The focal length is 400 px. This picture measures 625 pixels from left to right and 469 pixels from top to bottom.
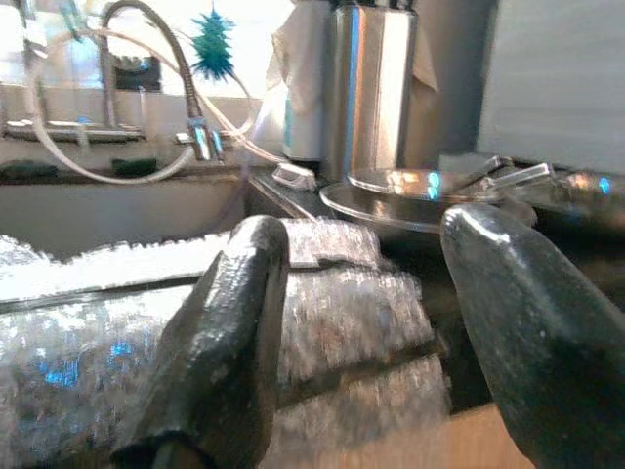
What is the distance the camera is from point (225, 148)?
0.52 metres

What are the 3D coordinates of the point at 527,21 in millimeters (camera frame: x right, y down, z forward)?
(332, -313, 595)

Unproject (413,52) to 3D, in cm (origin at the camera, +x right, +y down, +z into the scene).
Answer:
(13.6, -23.1, 51.5)

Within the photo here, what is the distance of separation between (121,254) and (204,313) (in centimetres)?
17.5

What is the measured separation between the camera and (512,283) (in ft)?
0.22

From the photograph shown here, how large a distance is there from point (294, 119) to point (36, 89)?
14.46 inches

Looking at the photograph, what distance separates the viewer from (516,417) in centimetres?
6.6

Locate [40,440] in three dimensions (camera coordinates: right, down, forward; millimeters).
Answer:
(-106, 83, 154)

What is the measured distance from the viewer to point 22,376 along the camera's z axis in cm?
15.4

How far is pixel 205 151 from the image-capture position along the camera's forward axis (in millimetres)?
493

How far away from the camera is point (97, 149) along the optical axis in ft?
1.97

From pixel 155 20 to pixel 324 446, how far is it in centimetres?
53.0

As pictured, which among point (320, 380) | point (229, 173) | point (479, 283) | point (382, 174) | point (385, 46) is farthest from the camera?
point (229, 173)

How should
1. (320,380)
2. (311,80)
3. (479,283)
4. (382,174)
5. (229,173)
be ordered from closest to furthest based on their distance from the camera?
(479,283) < (320,380) < (382,174) < (311,80) < (229,173)

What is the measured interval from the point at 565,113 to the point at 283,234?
0.61m

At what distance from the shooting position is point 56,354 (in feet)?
0.52

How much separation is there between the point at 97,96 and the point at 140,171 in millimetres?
137

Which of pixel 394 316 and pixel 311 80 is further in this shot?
pixel 311 80

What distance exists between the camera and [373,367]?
205 mm

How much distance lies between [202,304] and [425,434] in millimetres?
209

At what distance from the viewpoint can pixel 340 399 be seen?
201 mm

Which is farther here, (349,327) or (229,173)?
(229,173)

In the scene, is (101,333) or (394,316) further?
(394,316)
